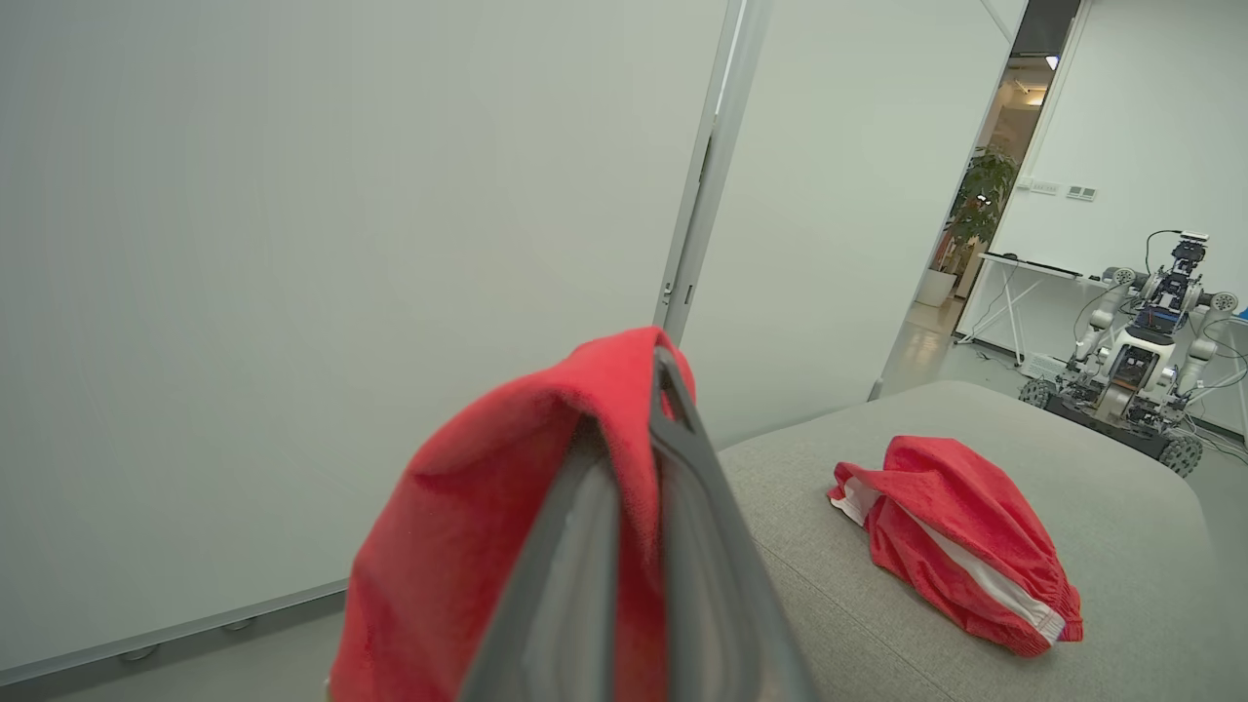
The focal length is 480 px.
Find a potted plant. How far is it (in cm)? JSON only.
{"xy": [990, 176], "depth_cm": 371.1}
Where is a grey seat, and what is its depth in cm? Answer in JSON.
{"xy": [1115, 505], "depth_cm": 64.2}
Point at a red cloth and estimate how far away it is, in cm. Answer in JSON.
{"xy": [959, 537], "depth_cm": 39.3}
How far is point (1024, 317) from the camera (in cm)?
328.0
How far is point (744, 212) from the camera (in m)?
0.819
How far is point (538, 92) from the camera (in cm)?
53.4
